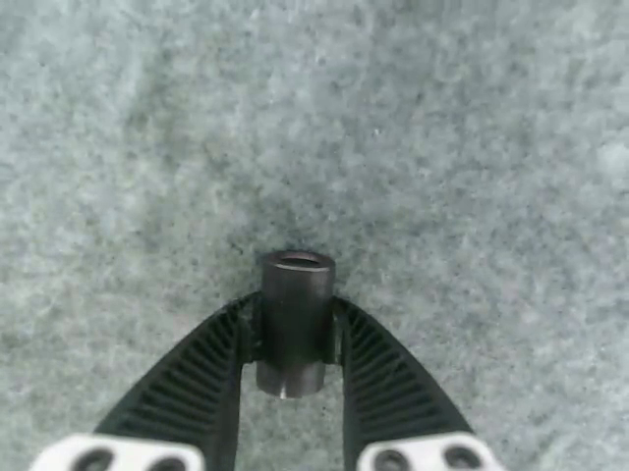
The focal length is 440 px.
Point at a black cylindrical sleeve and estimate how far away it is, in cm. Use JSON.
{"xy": [296, 285], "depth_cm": 10.6}
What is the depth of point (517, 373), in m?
0.125
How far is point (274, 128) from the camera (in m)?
0.111
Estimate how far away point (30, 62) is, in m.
0.107
